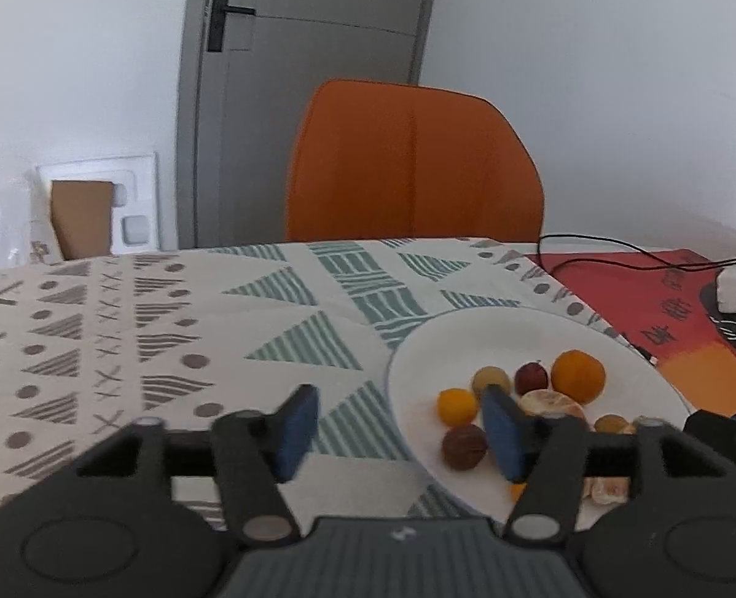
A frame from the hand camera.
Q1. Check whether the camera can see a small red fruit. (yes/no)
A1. Yes

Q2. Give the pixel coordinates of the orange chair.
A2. (413, 163)

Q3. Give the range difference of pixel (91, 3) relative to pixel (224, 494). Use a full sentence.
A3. How much farther pixel (91, 3) is than pixel (224, 494) from the camera: 95.5 cm.

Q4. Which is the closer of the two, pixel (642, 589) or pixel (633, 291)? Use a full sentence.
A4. Of pixel (633, 291) and pixel (642, 589), the one nearer the lens is pixel (642, 589).

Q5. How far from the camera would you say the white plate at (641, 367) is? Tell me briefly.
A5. The depth of the white plate at (641, 367) is 28.5 cm.

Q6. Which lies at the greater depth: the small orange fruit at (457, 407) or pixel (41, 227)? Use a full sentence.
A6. Between the small orange fruit at (457, 407) and pixel (41, 227), the object deeper in the scene is pixel (41, 227).

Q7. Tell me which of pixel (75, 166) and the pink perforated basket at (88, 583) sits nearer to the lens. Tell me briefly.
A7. I can't see the pink perforated basket here.

